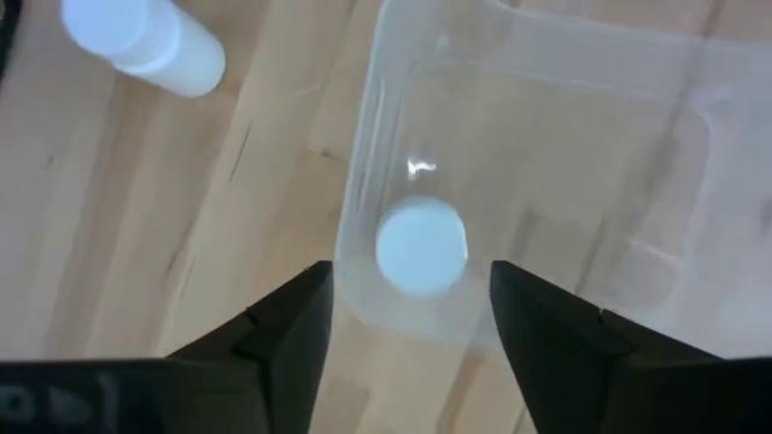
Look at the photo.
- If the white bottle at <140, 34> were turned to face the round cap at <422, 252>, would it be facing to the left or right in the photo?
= right
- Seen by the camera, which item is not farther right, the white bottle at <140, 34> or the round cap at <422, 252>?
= the white bottle
